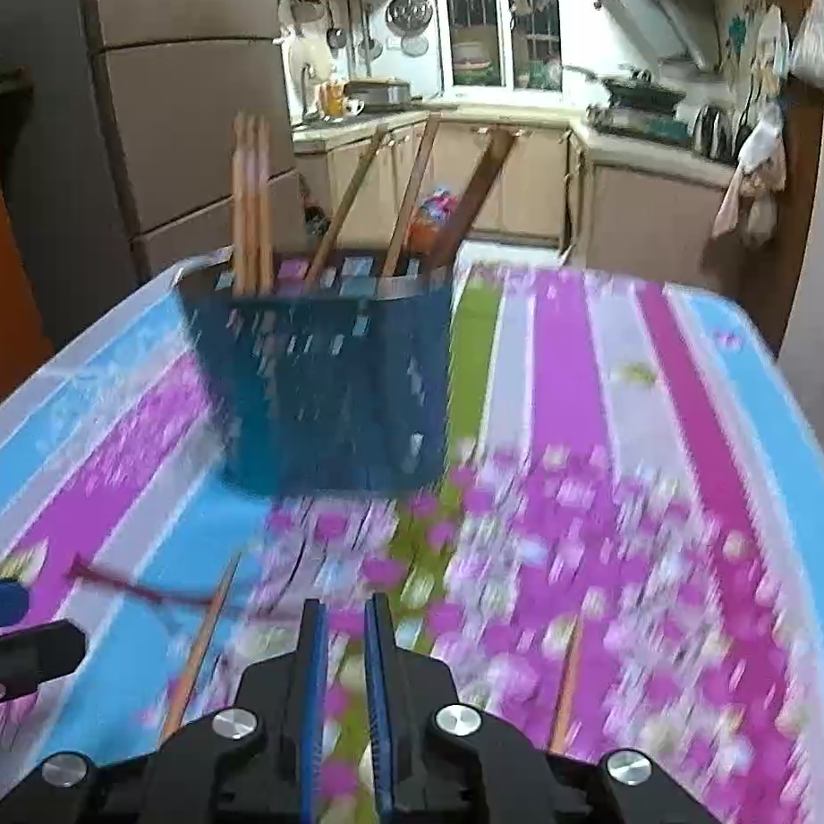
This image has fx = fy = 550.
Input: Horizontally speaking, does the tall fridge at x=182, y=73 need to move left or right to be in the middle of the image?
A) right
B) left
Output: A
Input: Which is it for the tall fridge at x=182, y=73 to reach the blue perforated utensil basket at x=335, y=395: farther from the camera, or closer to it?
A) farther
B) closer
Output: B
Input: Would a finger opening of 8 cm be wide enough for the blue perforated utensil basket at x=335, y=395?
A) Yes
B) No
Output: B
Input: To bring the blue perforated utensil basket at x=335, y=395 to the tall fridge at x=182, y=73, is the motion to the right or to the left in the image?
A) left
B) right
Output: A
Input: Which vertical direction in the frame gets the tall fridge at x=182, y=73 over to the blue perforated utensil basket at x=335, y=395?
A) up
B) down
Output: B
